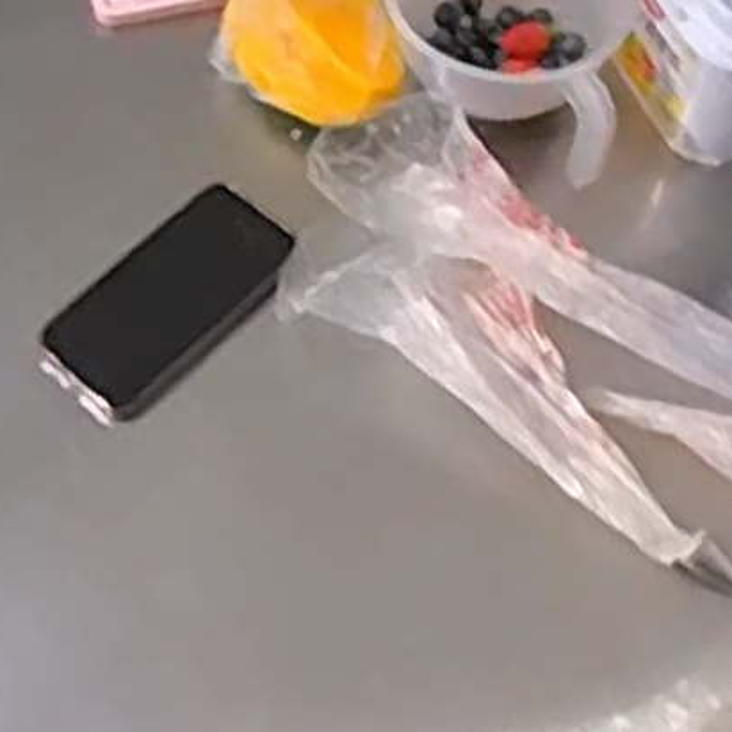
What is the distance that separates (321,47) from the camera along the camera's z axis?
854mm

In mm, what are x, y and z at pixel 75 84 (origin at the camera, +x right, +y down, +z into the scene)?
(-196, -189, 928)

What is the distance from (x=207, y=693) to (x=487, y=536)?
0.571 ft

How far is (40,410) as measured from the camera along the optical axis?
2.660 feet

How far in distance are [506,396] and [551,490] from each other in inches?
2.47

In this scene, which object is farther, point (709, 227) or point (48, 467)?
point (709, 227)

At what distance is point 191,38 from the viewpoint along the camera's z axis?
3.071 ft

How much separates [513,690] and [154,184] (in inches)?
14.40

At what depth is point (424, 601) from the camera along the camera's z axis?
0.802 m

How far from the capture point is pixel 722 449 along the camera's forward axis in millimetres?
779

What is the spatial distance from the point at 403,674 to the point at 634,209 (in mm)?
353

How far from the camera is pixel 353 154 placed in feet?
2.816

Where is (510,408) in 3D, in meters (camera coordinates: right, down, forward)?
(0.077, 0.022, 0.779)

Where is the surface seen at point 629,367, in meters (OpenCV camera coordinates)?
(0.150, 0.000, 0.825)

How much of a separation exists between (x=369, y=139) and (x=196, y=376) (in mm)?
181

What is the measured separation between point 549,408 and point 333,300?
0.133m

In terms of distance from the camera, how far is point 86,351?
82.6cm

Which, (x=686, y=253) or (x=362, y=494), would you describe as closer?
(x=362, y=494)

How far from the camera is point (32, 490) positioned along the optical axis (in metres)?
0.793

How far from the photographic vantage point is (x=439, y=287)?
32.43 inches
